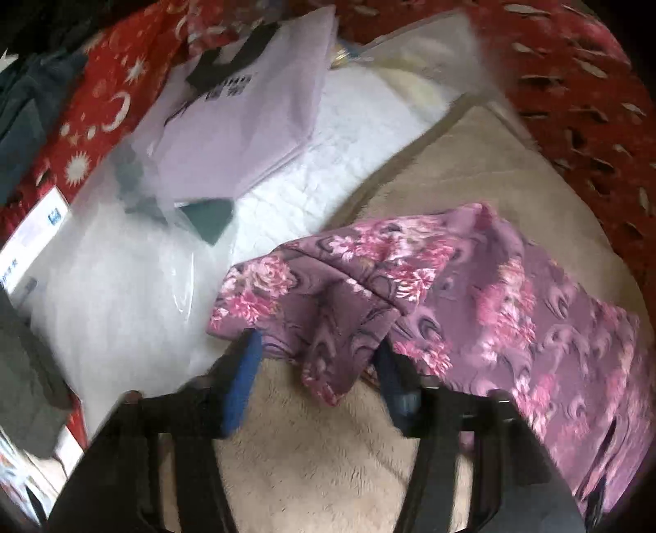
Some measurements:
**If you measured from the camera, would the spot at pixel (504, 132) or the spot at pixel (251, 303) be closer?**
spot at pixel (251, 303)

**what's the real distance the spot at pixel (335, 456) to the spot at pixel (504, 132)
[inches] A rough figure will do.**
12

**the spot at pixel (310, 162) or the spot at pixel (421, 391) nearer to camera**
spot at pixel (421, 391)

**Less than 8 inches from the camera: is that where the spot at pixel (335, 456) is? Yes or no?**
yes

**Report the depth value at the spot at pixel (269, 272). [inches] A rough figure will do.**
5

